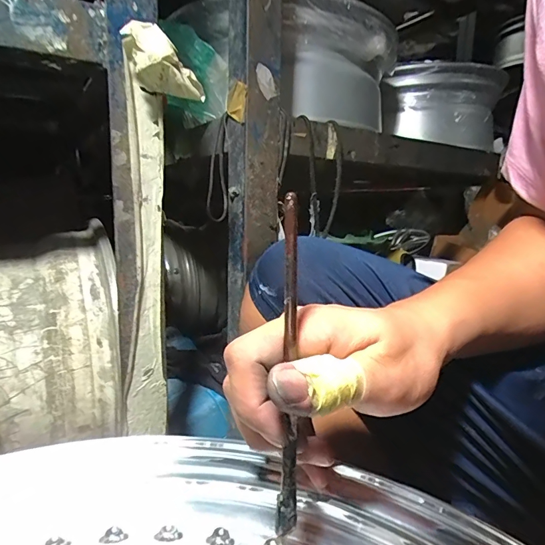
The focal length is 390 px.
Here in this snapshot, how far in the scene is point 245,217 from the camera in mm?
477

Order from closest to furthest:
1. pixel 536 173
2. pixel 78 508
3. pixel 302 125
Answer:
pixel 78 508 → pixel 536 173 → pixel 302 125

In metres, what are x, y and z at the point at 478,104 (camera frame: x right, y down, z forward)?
(0.509, -0.416, 0.962)

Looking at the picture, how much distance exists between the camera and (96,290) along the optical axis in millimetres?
464

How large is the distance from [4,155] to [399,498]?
1068 mm

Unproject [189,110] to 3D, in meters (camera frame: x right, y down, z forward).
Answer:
(-0.123, -0.241, 0.581)

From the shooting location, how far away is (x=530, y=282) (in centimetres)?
28.7

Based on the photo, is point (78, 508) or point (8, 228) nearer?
point (78, 508)

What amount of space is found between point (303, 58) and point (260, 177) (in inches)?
10.94

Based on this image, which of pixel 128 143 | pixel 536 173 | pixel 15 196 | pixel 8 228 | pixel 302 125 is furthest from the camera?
pixel 8 228

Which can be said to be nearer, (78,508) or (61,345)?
(78,508)

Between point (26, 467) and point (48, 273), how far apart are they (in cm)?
29.3

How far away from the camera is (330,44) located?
64.0cm

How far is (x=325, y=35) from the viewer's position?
628 mm

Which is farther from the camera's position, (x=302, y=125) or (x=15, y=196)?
(x=15, y=196)

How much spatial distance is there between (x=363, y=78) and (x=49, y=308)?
629 millimetres

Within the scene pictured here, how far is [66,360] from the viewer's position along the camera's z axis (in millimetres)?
431

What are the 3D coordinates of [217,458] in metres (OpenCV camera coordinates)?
(-0.034, 0.114, 0.239)

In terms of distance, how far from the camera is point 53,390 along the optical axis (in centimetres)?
43.2

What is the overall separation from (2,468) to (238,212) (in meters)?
0.34

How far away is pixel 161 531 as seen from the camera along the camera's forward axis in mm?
208

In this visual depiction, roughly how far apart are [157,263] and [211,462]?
213 millimetres

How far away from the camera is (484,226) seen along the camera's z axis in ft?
3.56
